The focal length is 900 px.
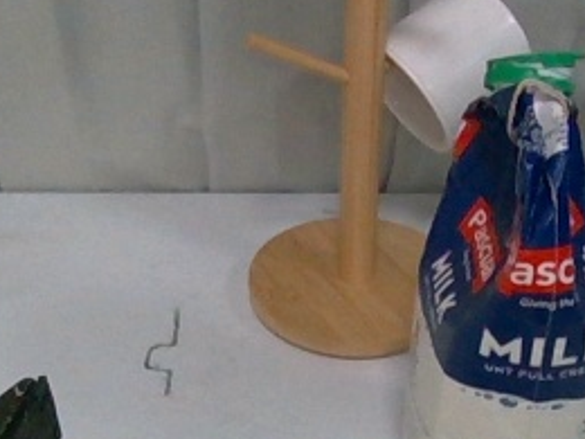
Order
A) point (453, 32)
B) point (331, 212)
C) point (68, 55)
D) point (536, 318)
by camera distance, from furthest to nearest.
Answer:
1. point (331, 212)
2. point (68, 55)
3. point (453, 32)
4. point (536, 318)

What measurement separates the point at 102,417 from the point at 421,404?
18.2cm

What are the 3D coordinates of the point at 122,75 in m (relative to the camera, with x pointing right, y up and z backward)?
(-0.106, 0.090, -0.563)

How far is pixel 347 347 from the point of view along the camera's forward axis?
48.1 cm

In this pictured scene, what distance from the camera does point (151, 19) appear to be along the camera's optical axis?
1.769ft

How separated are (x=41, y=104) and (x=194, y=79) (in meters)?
0.100

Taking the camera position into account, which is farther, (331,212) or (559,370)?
(331,212)

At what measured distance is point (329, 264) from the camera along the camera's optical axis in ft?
1.761

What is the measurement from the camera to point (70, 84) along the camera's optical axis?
567 mm

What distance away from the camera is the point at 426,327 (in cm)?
34.8

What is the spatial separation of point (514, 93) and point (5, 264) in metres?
0.378

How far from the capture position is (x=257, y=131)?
0.590 metres

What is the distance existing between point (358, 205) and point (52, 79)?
214mm

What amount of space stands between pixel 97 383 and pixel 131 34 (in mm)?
210

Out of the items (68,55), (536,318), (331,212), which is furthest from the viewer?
(331,212)

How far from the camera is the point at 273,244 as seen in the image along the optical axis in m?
0.555

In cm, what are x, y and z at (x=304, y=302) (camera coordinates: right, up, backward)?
(0.7, -4.7, -50.8)

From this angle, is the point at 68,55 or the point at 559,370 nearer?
the point at 559,370

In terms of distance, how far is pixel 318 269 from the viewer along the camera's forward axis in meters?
0.533

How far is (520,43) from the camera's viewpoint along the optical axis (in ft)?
1.529

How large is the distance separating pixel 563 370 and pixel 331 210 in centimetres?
32.7

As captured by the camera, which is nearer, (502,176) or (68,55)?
(502,176)

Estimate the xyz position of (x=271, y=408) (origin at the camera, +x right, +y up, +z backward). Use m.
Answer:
(-0.011, -0.096, -0.459)
